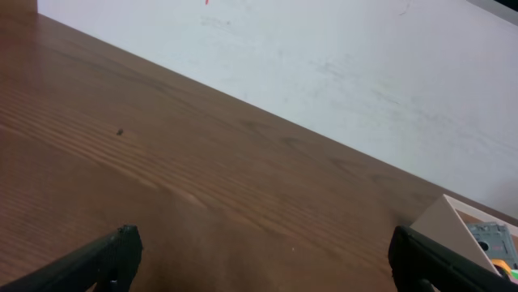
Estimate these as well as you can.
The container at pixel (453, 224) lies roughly 33.7 centimetres from the fingertips.
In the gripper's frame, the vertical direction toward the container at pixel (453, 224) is down.
